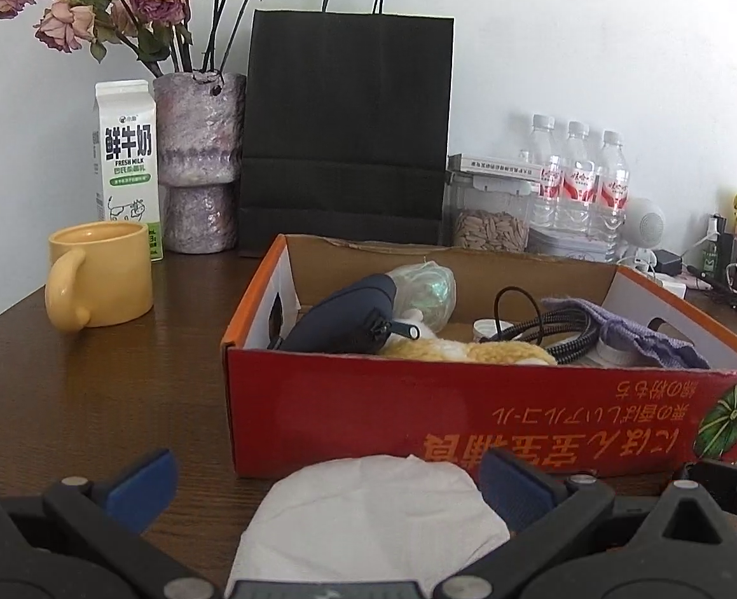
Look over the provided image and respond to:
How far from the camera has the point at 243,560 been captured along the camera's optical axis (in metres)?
0.15

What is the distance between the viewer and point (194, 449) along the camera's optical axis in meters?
0.23

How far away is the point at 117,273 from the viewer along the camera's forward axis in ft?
1.18

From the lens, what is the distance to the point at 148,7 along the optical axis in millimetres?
414

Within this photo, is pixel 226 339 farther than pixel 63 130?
No

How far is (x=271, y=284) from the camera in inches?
12.07

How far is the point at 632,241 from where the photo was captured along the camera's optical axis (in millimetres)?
694

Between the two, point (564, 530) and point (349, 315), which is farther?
point (349, 315)

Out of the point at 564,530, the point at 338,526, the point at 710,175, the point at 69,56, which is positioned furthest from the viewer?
the point at 710,175

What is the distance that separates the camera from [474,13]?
0.62m

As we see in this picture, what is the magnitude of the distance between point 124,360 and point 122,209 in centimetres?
27.9

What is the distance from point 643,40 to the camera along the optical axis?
0.63m

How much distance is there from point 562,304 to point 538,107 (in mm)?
463

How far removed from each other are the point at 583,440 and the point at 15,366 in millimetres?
385

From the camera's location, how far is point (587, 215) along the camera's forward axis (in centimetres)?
67.4

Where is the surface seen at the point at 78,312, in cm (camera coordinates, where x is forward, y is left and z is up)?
(33.3, 23.3, -0.7)

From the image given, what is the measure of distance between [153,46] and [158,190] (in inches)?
7.69

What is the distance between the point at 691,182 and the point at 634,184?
5.55 inches

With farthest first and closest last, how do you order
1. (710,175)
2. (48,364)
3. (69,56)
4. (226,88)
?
(710,175) → (69,56) → (226,88) → (48,364)

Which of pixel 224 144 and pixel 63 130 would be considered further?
pixel 63 130

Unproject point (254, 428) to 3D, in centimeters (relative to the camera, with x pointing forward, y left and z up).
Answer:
(20.1, 5.1, -5.7)

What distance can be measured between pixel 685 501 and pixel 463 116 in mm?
676

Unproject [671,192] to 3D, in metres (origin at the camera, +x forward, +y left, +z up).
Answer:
(0.716, -0.549, 0.201)
